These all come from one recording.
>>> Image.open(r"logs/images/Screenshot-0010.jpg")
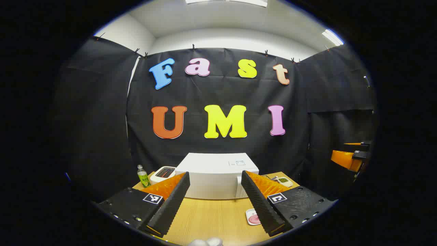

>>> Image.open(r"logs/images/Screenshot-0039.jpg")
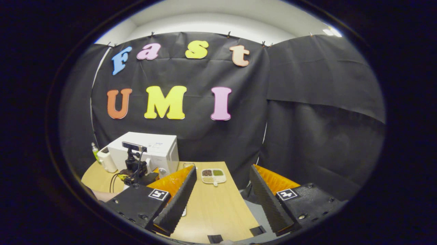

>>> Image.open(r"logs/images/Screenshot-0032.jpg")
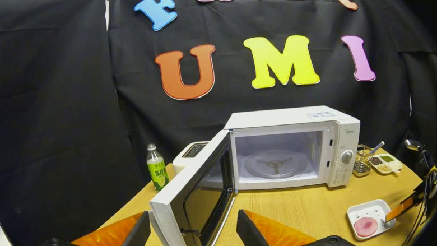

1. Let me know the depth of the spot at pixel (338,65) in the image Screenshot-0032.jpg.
71.3 cm
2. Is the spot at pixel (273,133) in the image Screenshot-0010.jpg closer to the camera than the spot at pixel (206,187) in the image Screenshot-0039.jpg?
no
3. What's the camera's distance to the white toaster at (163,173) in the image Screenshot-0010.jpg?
48.9 cm
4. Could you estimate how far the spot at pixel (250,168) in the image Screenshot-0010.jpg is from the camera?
44.3 cm
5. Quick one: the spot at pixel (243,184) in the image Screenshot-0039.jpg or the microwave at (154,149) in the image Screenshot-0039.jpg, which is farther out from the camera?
the spot at pixel (243,184) in the image Screenshot-0039.jpg
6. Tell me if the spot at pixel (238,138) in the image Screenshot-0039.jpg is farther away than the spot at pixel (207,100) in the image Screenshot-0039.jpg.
yes
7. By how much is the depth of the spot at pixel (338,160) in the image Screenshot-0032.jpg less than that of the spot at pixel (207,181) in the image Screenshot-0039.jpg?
19.9 cm
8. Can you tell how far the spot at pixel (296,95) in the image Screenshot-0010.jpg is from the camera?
82.0 cm
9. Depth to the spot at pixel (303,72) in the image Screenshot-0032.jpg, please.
76.3 cm
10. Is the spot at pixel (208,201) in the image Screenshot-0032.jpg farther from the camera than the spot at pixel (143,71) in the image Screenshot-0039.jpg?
no
